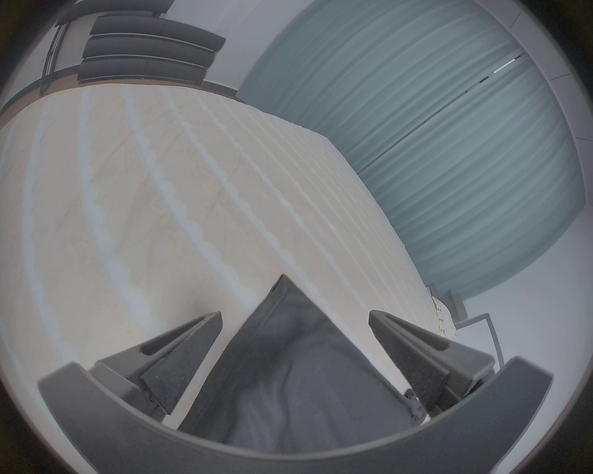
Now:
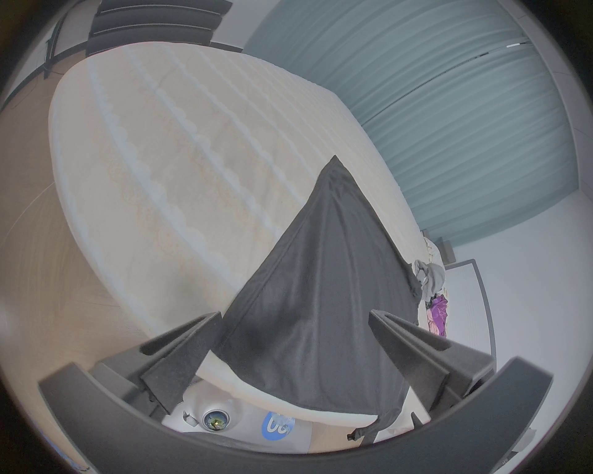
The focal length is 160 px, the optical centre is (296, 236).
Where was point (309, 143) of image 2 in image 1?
[209, 267]
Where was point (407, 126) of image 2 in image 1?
[411, 171]
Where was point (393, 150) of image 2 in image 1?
[396, 199]
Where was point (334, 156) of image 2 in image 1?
[285, 278]
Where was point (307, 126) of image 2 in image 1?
[228, 211]
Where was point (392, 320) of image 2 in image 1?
on the gripper
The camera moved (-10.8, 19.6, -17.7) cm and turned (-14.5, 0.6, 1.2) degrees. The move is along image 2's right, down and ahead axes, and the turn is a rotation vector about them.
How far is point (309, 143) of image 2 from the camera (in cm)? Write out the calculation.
Same point in image 1: (209, 267)
Lens distortion: too large to triangulate
Depth: about 31.3 cm
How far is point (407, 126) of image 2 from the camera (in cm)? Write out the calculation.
Same point in image 1: (411, 171)
Lens distortion: too large to triangulate
Depth: about 104.5 cm
